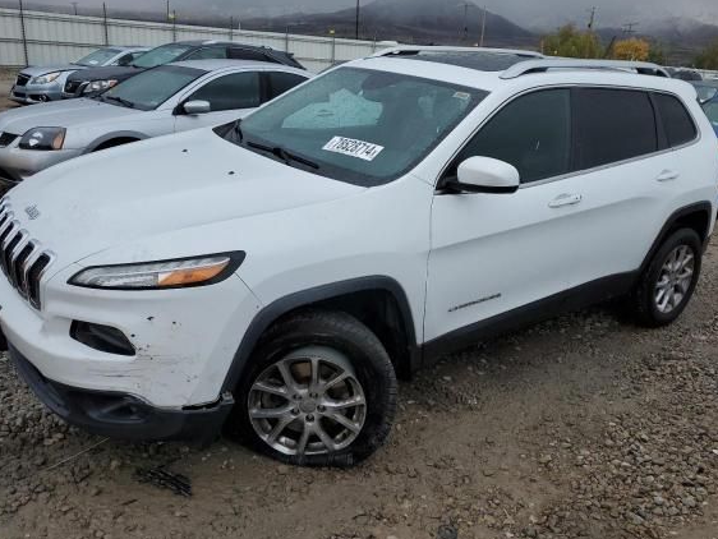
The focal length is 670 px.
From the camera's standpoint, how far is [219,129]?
4001 mm

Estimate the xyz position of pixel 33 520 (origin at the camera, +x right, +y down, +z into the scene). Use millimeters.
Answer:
(-1235, 954, 2586)

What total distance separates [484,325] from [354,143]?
111 centimetres

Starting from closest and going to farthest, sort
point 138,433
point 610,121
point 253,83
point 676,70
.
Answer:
point 138,433
point 610,121
point 253,83
point 676,70

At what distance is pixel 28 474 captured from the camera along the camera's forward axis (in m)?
2.82

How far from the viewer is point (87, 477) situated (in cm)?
283

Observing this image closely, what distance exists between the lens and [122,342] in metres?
2.41

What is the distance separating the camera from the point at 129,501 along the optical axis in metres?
2.72

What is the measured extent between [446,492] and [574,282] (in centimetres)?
149

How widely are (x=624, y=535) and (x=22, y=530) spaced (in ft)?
7.75

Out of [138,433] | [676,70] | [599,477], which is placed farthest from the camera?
[676,70]

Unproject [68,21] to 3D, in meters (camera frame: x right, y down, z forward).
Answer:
(-11.31, -9.68, 26.19)

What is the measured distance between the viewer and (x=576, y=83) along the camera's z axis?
12.0 feet

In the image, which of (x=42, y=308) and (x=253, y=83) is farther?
(x=253, y=83)

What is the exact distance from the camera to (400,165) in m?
3.02

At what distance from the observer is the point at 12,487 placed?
2743 millimetres

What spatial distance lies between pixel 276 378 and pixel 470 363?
1.62m

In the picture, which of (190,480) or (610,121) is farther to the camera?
(610,121)

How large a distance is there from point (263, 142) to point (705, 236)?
3.24m

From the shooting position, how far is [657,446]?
132 inches

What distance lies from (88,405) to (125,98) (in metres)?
5.28

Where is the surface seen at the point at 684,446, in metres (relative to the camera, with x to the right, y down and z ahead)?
(1.65, 0.90, 3.37)
